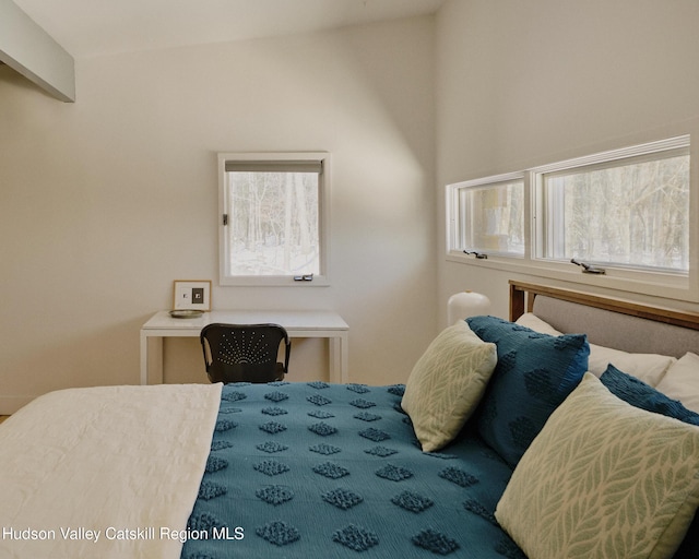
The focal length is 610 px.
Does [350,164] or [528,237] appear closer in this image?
[528,237]

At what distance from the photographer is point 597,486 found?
3.44ft

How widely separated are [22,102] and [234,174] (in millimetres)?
1461

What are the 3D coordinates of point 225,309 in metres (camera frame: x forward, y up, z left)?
(4.18, -0.21, 0.86)

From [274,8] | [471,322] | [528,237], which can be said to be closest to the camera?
[471,322]

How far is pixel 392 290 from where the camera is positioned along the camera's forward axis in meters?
4.26

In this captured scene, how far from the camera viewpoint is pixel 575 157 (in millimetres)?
2373

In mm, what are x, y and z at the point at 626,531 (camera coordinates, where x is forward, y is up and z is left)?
(964, -401, -441)

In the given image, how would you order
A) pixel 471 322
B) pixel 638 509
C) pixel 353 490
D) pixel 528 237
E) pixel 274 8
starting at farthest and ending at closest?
1. pixel 274 8
2. pixel 528 237
3. pixel 471 322
4. pixel 353 490
5. pixel 638 509

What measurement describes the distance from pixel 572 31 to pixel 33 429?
2.37 m

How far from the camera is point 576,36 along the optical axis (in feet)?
7.64

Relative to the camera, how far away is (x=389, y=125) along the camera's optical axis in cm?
418

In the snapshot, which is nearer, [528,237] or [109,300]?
[528,237]

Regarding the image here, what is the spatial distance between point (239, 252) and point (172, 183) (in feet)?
2.12

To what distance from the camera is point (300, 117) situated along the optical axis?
13.5 ft

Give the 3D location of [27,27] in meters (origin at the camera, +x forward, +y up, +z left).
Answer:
(3.22, 1.34, 1.71)

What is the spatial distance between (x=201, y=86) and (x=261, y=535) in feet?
11.3

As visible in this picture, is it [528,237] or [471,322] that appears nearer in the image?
[471,322]

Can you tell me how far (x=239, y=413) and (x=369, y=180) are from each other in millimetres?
2461

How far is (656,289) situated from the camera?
190 centimetres

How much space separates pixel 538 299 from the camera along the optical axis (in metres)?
2.56

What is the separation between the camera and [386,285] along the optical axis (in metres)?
4.26

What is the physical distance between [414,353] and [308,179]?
143cm
